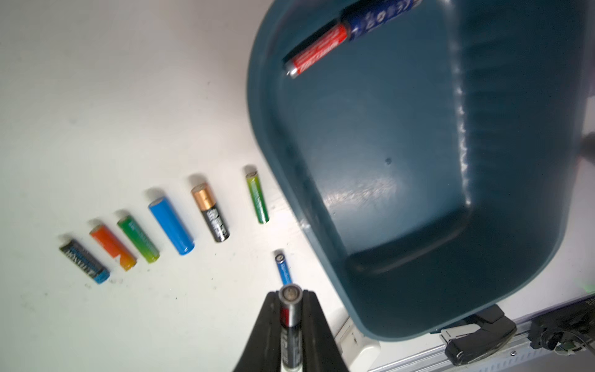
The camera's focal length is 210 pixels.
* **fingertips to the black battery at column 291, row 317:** 0.014 metres
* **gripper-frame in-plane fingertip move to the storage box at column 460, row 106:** 0.135 metres right, then 0.064 metres up
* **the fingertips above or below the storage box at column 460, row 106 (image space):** below
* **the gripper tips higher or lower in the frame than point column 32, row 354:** higher
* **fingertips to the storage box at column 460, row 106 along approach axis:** 0.116 metres
